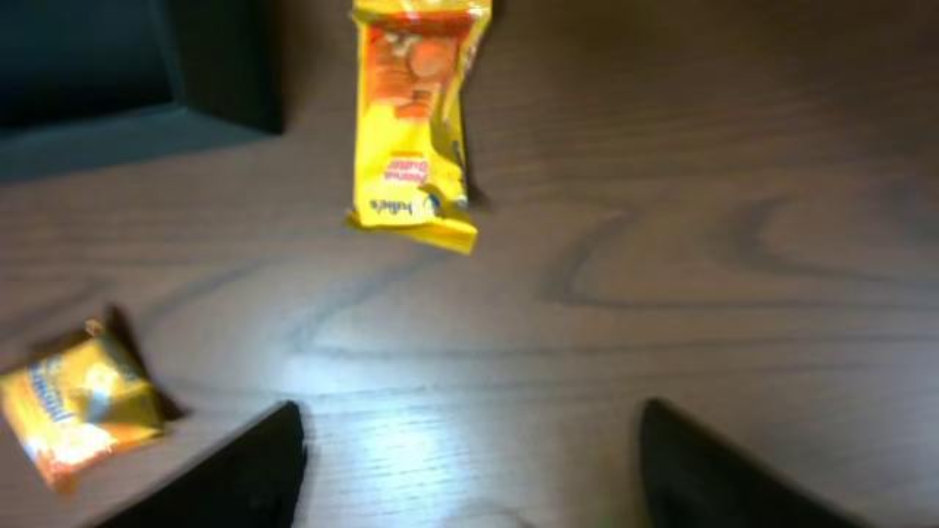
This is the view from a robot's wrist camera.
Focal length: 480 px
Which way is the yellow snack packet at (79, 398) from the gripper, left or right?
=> From what I can see, left.
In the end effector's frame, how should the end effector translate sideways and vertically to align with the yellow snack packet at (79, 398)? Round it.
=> You'd move 19 cm to the left and 9 cm down.
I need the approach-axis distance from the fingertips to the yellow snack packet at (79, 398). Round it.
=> 11 cm more.
